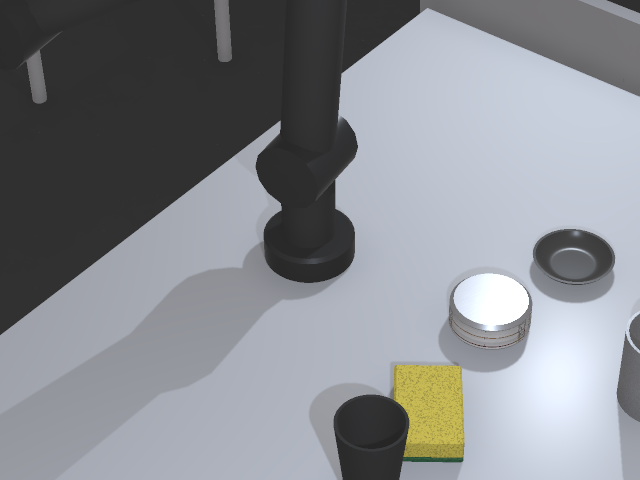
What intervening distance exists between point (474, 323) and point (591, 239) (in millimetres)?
205

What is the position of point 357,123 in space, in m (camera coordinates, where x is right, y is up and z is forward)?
(0.045, 0.139, 2.000)

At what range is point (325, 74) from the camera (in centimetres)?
162.8

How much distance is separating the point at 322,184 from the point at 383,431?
282 millimetres

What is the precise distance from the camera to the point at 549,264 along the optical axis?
5.916ft

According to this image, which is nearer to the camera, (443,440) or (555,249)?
(443,440)

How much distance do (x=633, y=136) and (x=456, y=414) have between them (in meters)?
0.522

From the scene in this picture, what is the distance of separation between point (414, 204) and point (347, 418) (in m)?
0.413

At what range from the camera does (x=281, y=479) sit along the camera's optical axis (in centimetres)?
159.1

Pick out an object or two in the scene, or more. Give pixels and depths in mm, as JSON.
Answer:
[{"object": "sponge", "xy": [431, 411], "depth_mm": 1613}, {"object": "can", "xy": [490, 311], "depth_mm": 1706}]

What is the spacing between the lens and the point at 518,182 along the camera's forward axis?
6.276ft

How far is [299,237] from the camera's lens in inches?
69.86

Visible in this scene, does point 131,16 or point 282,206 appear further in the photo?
point 131,16

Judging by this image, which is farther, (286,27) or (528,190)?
(528,190)

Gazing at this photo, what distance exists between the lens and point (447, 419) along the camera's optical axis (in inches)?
63.19

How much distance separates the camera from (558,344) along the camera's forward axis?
1719 mm

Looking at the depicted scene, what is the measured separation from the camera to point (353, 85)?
2056 mm

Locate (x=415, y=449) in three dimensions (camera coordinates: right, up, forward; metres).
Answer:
(0.091, -0.199, 1.591)
